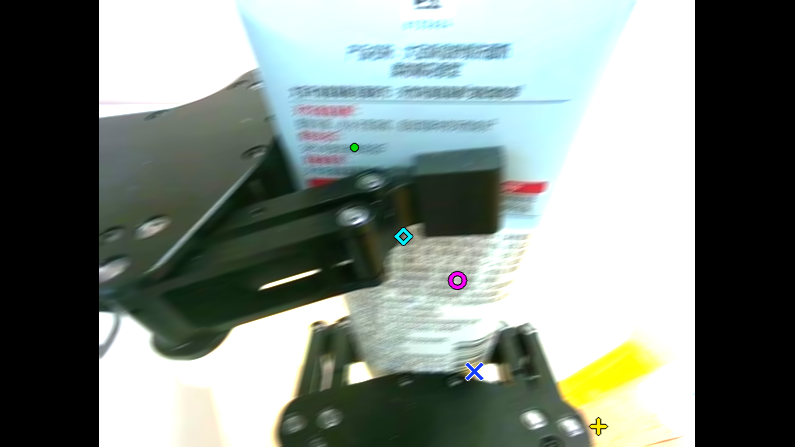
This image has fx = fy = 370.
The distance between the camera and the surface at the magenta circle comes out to 9.3 cm.
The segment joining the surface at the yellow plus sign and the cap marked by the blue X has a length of 23.0 cm.
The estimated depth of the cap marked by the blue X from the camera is 12.9 cm.
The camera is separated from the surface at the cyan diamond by 8.5 cm.
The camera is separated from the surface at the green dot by 7.2 cm.
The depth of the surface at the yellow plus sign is 28.5 cm.
